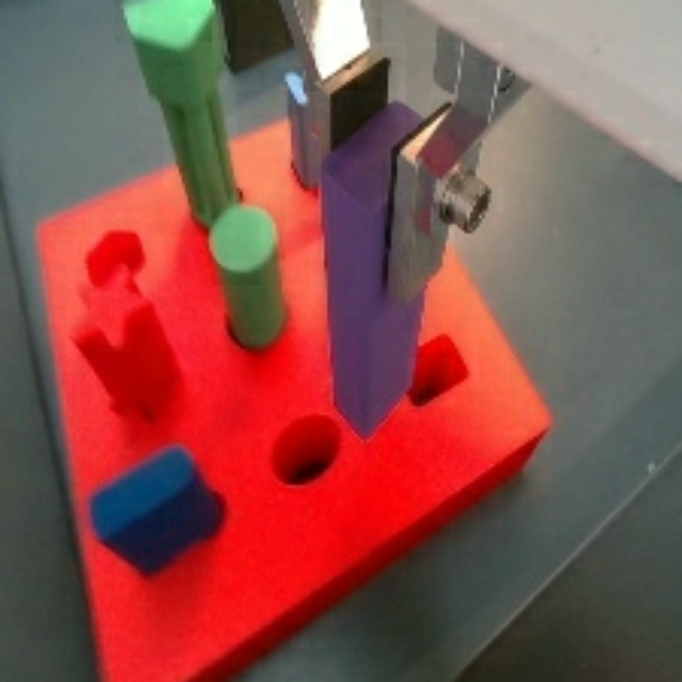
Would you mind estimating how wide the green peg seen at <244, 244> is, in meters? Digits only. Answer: 0.026
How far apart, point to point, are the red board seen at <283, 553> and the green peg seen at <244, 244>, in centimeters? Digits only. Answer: 11.2
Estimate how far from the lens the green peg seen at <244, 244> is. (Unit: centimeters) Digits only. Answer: 23.1
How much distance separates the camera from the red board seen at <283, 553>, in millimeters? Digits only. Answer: 221
